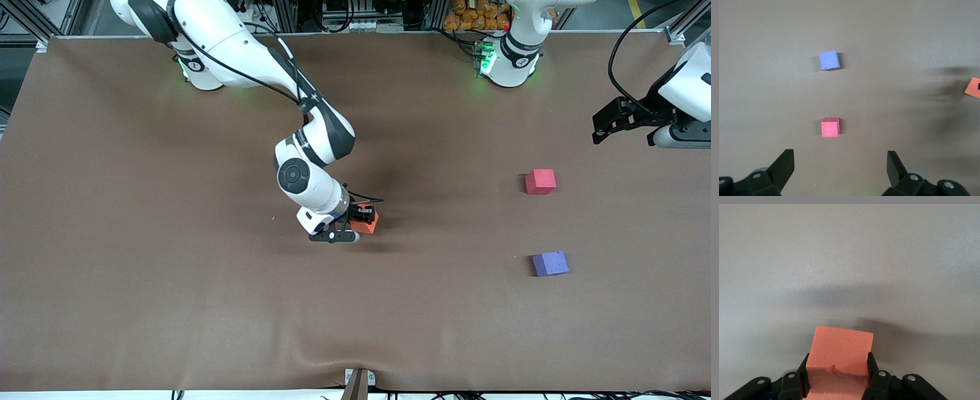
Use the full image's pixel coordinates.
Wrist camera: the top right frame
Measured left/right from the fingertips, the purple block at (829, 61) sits 65 mm left.
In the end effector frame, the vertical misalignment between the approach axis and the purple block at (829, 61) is 163 mm up.
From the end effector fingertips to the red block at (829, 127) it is 437 mm.
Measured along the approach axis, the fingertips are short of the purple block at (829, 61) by 408 mm.
